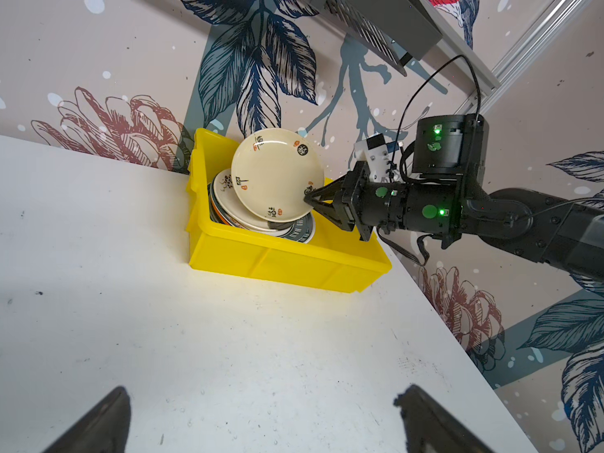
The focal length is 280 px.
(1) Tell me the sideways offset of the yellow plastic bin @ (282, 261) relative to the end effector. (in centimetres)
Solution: 2.8 centimetres right, approximately.
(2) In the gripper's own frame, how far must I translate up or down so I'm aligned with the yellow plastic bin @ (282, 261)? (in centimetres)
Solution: Shift 13.5 centimetres down.
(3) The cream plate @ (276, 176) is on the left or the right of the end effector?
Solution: I'd say right.
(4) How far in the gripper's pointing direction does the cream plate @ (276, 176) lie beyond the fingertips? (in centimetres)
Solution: About 40.1 centimetres, forward only.
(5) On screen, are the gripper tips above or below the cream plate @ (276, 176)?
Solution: The gripper tips appear below the cream plate @ (276, 176) in the picture.
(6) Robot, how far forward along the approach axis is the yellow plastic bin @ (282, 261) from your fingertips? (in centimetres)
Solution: 31.3 centimetres more.
